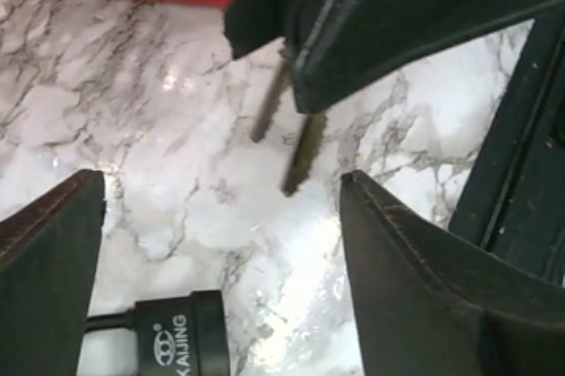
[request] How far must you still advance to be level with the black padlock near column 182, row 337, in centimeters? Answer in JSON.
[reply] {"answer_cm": 3.3}
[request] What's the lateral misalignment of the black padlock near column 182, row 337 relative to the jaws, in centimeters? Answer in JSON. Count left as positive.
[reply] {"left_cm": 2.7}
